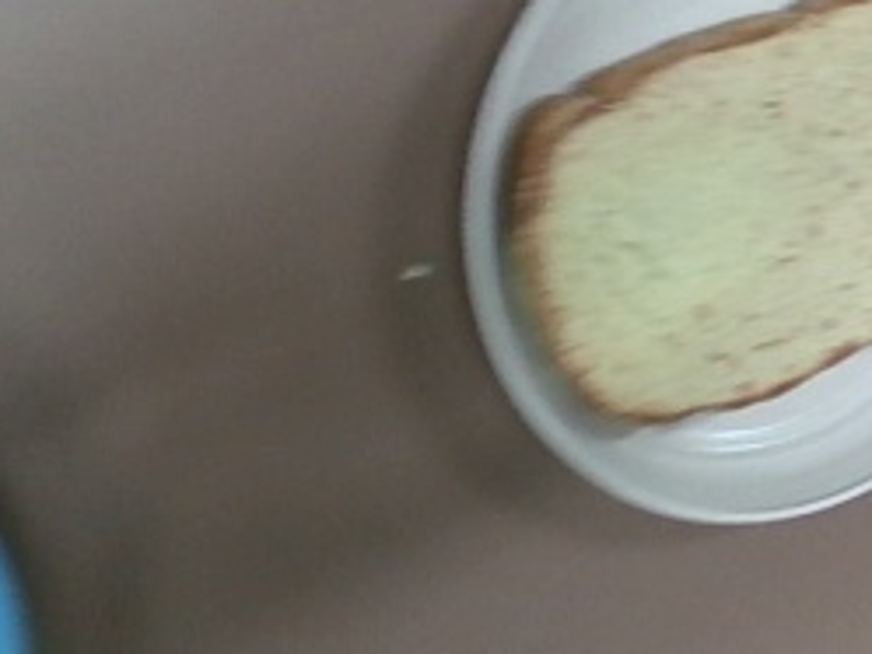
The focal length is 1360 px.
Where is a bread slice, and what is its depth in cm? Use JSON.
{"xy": [733, 204], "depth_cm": 40.3}
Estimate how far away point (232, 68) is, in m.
0.351
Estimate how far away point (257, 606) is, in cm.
39.4
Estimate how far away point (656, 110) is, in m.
0.386
